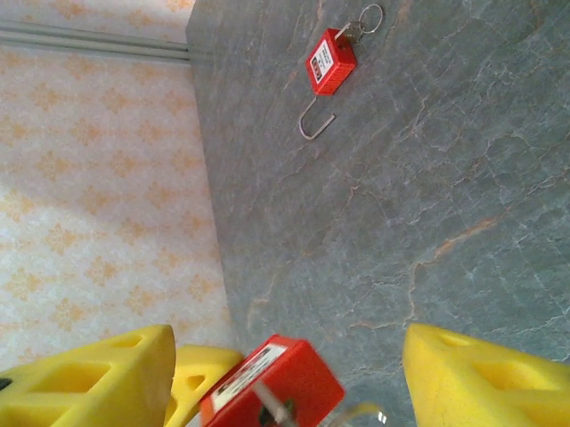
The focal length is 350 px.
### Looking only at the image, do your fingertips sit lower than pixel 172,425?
No

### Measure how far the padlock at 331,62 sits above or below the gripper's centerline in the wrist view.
Up by 5.6 cm

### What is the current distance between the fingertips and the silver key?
27.6 cm

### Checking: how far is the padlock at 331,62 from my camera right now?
30.4 cm

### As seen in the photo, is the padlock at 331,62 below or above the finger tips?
Above

